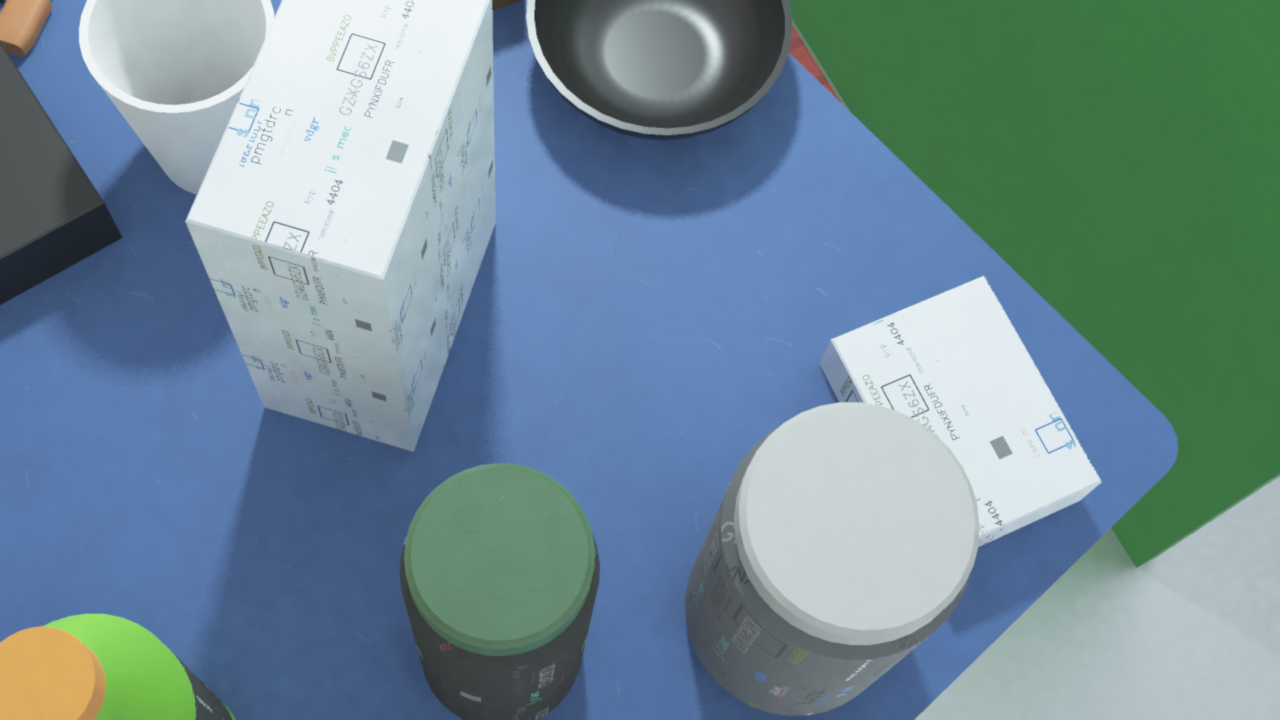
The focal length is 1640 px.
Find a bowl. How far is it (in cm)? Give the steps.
Position in the image: (661, 60)
Edge pixels: (543, 70), (781, 70)
Span in pixels = 781 - 543 = 238 px
Physical span ≈ 9.8 cm
Distance = focal length · physical span / span in pixels = 1640 · 9.8 / 238 = 67.5 cm
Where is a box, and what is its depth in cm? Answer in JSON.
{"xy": [354, 206], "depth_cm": 48.9}
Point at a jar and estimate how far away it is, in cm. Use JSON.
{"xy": [830, 557], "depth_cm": 49.2}
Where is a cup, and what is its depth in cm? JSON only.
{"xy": [175, 71], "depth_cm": 66.2}
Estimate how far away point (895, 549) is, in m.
0.49
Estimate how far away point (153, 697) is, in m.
0.47
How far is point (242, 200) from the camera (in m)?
0.49
